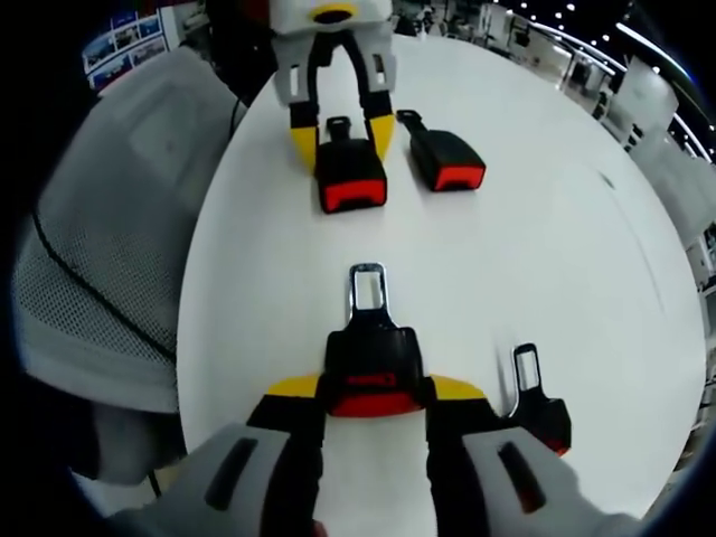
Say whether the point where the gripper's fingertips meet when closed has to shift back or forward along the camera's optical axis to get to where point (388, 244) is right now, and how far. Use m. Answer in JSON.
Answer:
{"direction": "forward", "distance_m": 0.038}

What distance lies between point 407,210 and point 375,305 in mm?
80

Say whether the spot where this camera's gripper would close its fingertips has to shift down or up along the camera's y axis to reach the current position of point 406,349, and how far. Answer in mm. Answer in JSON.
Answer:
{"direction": "up", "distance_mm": 23}

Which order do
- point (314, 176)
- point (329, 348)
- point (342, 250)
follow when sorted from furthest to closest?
1. point (314, 176)
2. point (342, 250)
3. point (329, 348)

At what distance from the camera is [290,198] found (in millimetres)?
185

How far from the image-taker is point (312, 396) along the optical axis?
3.31 inches

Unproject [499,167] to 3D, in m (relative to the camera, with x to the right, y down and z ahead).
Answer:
(0.143, -0.115, 0.205)

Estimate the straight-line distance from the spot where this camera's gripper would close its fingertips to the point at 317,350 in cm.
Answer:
3.7

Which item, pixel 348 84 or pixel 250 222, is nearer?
pixel 250 222

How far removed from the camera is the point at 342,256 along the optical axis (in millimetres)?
159

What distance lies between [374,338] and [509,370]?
92 millimetres

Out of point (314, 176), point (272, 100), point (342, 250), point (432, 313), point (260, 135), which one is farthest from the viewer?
point (272, 100)

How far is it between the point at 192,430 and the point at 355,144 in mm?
254

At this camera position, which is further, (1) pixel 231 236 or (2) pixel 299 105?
(1) pixel 231 236

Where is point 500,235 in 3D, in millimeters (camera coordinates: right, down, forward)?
(108, -31, 166)

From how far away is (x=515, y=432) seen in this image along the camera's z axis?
5.2cm

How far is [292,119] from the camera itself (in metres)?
0.150

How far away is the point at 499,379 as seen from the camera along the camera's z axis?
0.120 m

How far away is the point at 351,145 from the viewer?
17.5 cm

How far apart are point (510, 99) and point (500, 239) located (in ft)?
1.432

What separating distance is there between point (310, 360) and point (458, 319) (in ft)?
0.307

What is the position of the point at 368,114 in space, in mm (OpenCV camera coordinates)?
(3, -127, 157)

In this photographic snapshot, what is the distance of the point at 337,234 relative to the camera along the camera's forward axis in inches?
6.60

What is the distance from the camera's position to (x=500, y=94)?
1.093 feet

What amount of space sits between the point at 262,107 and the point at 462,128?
0.302 metres

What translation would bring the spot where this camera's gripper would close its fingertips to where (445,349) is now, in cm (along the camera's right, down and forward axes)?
(4.4, -1.7, 0.6)

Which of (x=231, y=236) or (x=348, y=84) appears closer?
(x=231, y=236)
